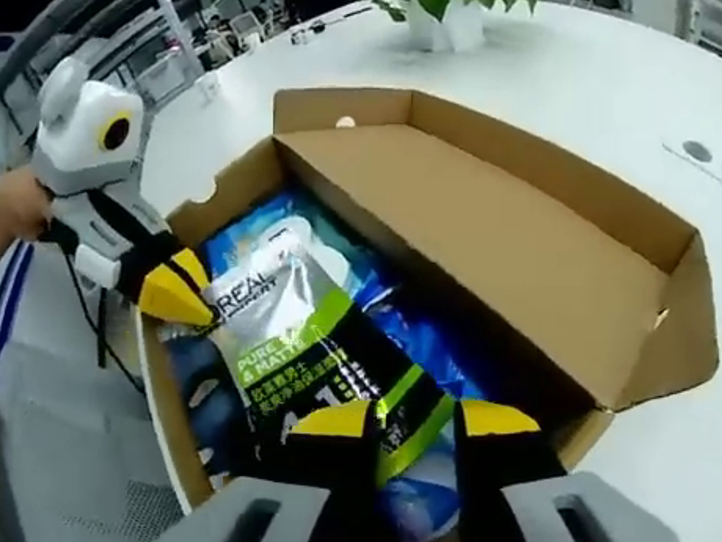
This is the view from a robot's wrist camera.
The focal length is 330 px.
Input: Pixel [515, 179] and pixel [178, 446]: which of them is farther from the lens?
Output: Pixel [515, 179]
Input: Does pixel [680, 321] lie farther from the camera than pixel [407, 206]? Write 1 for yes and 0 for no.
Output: 0
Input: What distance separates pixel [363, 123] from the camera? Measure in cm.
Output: 30cm
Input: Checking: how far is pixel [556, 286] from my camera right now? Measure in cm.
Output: 13cm
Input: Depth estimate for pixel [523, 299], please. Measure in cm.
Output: 12cm
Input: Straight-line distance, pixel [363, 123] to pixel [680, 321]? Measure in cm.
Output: 30cm
